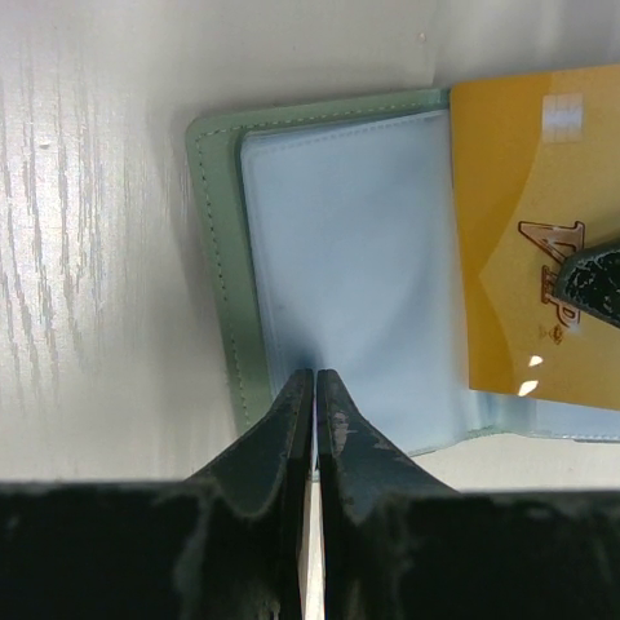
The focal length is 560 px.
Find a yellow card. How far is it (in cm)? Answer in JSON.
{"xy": [576, 141], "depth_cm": 12.4}
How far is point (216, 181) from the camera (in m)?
0.132
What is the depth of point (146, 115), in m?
0.127
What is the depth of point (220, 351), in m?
0.147
